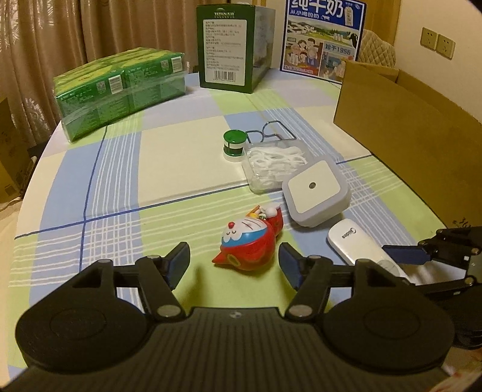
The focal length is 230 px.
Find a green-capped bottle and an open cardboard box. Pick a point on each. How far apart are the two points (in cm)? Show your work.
Green-capped bottle: pixel (233, 145), depth: about 27.7 cm
Open cardboard box: pixel (406, 135), depth: about 24.8 cm
Offset across the image: about 25.0 cm
Depth offset = 27.7 - 24.8 = 2.9 cm
Straight-line distance = sqrt(offset across the image^2 + depth offset^2) = sqrt(25.0^2 + 2.9^2) = 25.2 cm
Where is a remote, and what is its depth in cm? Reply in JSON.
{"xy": [355, 244], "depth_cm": 19.2}
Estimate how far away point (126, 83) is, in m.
0.336
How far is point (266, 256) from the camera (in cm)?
16.8
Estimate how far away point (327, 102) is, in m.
0.456
